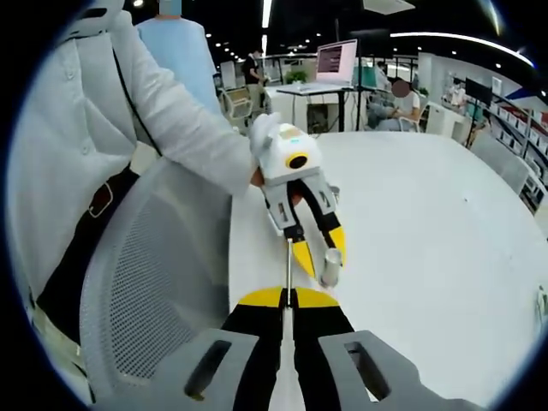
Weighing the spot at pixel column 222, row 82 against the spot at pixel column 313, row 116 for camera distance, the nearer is the spot at pixel column 313, row 116.
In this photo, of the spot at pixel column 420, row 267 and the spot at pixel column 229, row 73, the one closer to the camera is the spot at pixel column 420, row 267.
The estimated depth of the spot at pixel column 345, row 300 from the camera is 20.3 centimetres.
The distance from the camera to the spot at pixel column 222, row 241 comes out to 32.6 centimetres.
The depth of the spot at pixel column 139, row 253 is 16.8 centimetres.
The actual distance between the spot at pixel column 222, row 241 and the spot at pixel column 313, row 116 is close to 247.5 centimetres.
